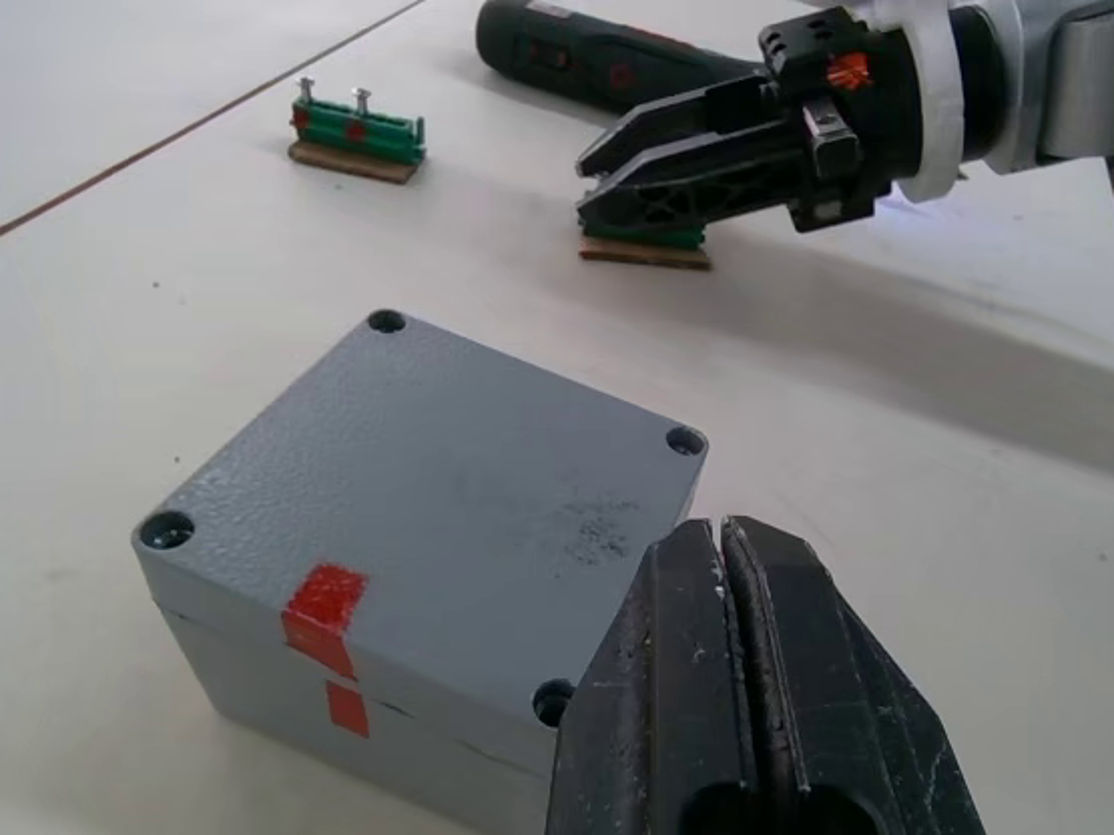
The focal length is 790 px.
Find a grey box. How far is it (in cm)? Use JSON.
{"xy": [408, 552], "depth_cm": 13.0}
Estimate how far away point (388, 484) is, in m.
0.14
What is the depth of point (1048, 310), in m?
0.34
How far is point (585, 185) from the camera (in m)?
0.33
